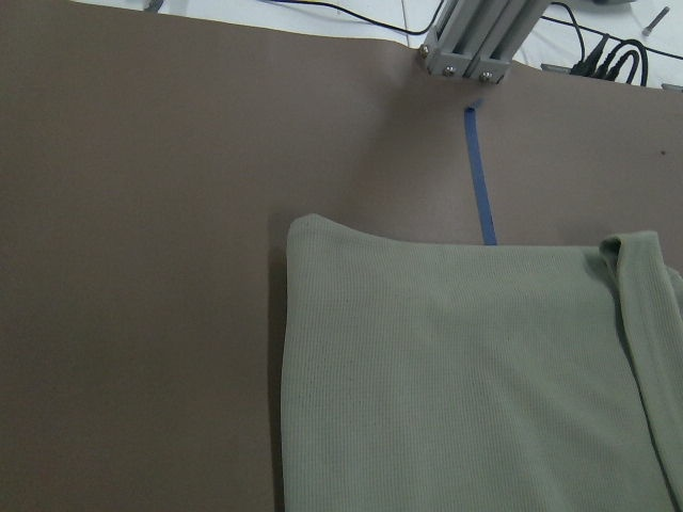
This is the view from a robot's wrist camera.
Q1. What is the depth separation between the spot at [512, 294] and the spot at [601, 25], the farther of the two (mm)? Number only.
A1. 327

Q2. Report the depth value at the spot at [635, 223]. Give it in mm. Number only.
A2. 393

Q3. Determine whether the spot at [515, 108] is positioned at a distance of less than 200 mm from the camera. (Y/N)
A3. N.

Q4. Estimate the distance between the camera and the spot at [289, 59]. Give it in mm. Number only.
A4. 381

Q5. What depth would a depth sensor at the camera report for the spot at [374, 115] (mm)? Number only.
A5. 376

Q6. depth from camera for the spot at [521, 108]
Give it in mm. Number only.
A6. 416

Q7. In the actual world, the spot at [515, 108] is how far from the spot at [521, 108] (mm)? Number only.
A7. 5

